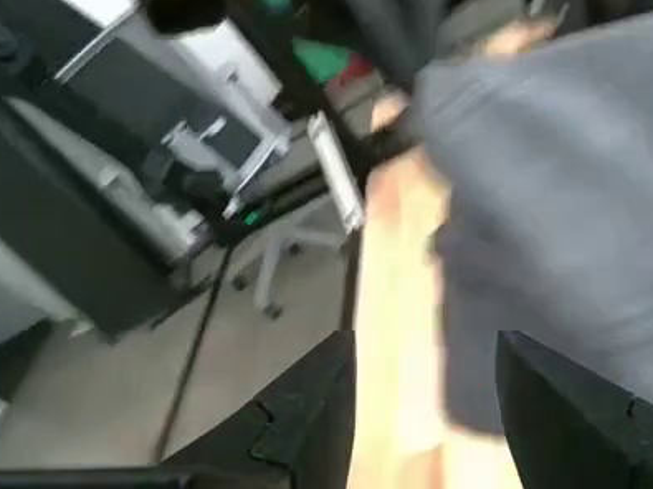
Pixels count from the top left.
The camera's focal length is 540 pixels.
which one closer to camera, point (612, 268) or point (389, 116)? Reply in plain English.
Comparing point (612, 268) and point (389, 116), the smaller distance from the camera belongs to point (612, 268).

i need the depth for point (222, 299)
No need to be exact. Reply in plain English.
In camera coordinates, point (222, 299) has a depth of 2721 millimeters.

Let me know whether point (362, 202) is farther from the camera than 300 millimeters. True or false?
True.

What's the straight distance from point (362, 202) over to point (562, 33)? No need to be exact. Reply in plain English.
As the crow flies, point (362, 202) to point (562, 33) is 330 millimeters.

More than 800 millimeters between the camera and point (562, 33)? True or false?
False.

From where the camera sits, does point (433, 324) lie nearer than point (47, 308)? True or false?
True.

what is distance between point (47, 308) and point (389, 116)
No need to be exact. Reply in plain English.
distance from point (47, 308) to point (389, 116) is roughly 3760 millimeters

